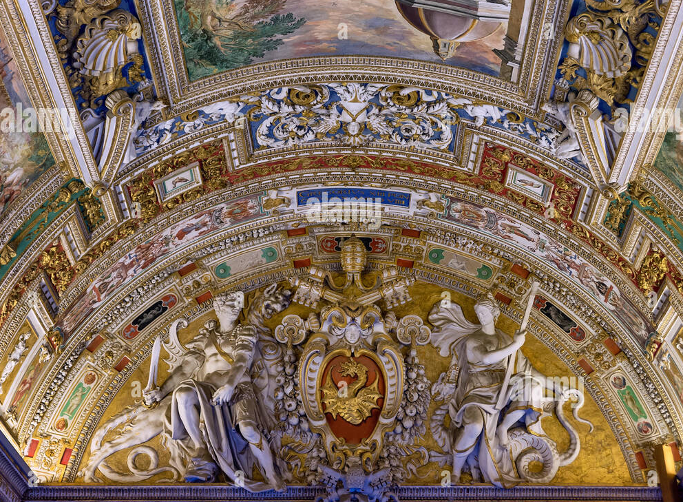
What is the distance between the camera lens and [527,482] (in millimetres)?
15098

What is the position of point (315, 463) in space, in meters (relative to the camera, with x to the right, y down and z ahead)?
(-0.38, 3.11, 15.35)

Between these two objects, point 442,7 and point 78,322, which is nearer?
point 442,7

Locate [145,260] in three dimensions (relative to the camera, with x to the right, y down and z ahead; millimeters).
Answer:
(-2949, 145, 15718)

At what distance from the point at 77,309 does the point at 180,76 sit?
4.04 meters

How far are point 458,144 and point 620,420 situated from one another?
4.80m

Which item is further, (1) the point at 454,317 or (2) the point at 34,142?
(1) the point at 454,317

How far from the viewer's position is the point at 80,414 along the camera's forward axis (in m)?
15.6

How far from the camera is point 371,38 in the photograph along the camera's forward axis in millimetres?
13643

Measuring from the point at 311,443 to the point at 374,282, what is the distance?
107 inches

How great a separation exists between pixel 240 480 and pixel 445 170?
538 cm

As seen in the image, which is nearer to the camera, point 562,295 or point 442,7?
point 442,7

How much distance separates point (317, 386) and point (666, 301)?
5.23 meters

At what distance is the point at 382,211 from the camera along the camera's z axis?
636 inches

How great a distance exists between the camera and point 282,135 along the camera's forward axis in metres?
14.9

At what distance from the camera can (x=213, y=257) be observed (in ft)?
53.2

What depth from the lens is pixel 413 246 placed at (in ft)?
53.8

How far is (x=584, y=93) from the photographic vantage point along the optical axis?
1303 centimetres

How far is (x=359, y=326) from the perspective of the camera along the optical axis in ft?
52.6

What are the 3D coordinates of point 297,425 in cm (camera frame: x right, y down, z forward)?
(-66, 261, 1560)

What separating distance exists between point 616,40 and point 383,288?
5733 mm
